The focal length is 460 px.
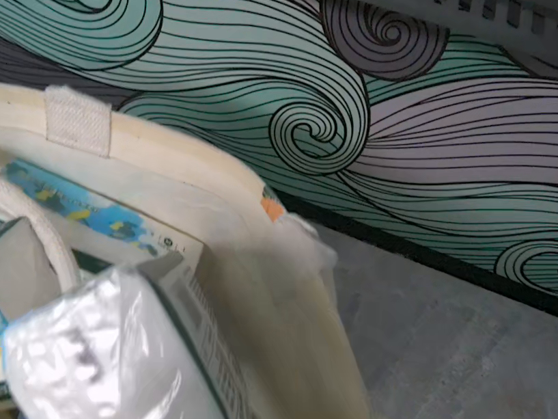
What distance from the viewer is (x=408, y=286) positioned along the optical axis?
59.4 centimetres

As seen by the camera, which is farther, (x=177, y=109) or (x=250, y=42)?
(x=177, y=109)

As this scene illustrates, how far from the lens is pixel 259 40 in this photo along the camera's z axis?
1.719ft

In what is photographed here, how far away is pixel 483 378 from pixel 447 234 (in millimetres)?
166

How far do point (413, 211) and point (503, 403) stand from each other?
0.23 meters

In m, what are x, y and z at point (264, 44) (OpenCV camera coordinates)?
(-0.021, -0.163, 0.526)

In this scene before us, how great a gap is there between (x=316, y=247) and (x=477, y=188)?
381 mm

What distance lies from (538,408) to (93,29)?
0.66 m

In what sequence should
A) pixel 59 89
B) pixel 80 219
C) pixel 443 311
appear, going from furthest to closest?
pixel 443 311 > pixel 80 219 > pixel 59 89

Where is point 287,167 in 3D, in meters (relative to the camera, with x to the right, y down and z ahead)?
(0.006, -0.048, 0.624)

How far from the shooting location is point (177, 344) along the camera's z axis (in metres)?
0.14

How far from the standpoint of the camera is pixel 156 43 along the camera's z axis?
55.9cm

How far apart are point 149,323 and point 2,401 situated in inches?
6.13

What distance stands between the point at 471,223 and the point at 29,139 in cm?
50.4

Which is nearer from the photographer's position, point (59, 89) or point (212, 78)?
point (59, 89)

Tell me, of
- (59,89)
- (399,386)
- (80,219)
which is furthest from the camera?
(399,386)

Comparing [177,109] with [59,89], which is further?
[177,109]

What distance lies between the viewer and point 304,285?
0.25 meters

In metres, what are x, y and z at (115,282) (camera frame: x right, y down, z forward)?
(-0.054, 0.022, 0.142)

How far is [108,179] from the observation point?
0.968 ft

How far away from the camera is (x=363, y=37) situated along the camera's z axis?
19.51 inches

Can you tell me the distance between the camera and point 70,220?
289mm

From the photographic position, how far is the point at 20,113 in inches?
10.42
